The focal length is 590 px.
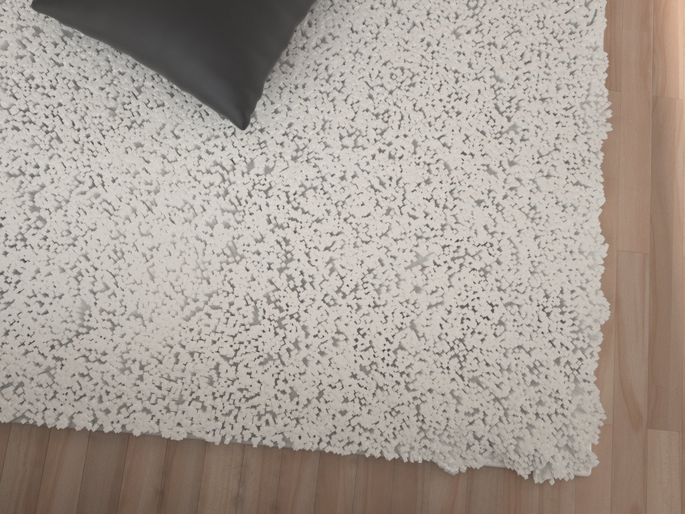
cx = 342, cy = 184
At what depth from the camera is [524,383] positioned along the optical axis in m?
1.37

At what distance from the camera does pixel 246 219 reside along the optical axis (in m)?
1.38

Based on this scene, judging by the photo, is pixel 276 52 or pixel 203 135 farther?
pixel 203 135

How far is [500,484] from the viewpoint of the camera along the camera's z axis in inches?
53.3

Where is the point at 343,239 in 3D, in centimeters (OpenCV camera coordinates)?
(0, 13, 139)

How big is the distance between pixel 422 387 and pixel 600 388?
44 cm

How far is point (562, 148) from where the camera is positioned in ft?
4.80

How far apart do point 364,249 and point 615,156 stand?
2.29 feet

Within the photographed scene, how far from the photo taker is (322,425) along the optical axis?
1.31 metres

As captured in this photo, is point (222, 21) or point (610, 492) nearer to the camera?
point (222, 21)

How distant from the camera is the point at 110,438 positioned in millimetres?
1305

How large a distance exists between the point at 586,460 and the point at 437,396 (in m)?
0.37

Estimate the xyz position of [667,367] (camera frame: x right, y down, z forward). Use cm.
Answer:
(79, 44, 143)

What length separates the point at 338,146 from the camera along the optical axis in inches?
55.9

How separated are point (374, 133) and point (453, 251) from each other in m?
0.34

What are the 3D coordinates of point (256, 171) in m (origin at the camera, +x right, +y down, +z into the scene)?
(-0.20, -0.03, 1.40)

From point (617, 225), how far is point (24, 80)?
4.87ft

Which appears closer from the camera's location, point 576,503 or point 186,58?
point 186,58

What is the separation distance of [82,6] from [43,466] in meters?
1.02

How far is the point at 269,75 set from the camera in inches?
56.6

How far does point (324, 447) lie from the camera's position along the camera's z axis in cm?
131
